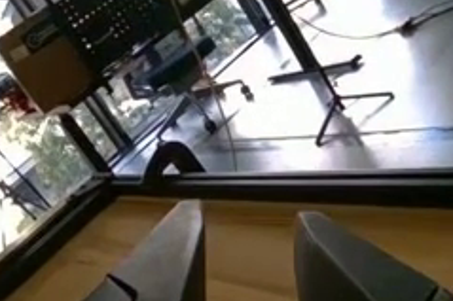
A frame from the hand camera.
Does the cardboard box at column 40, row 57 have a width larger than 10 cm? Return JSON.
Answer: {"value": true}
